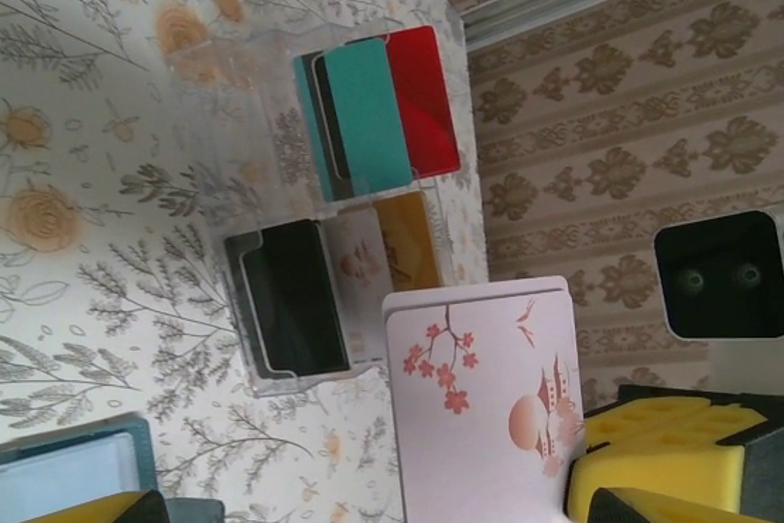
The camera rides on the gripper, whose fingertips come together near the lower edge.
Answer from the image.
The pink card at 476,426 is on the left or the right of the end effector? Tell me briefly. Right, that's it.
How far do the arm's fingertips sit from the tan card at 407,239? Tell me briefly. Close to 0.245 metres.
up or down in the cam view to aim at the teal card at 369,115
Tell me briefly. It's up.
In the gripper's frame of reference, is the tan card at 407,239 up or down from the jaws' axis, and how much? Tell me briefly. Move 0.031 metres down.
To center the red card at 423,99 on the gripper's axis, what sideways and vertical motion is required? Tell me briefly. Jog 0.030 metres right and 0.044 metres up.
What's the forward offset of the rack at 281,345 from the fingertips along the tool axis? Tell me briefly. 0.204 metres along the approach axis.
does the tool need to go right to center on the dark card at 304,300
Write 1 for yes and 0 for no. 0
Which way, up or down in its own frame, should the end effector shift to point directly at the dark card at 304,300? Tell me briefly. Shift down.
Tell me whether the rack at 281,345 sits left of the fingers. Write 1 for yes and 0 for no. 1
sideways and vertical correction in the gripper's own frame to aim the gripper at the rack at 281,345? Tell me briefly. Shift 0.051 metres left and 0.081 metres down.
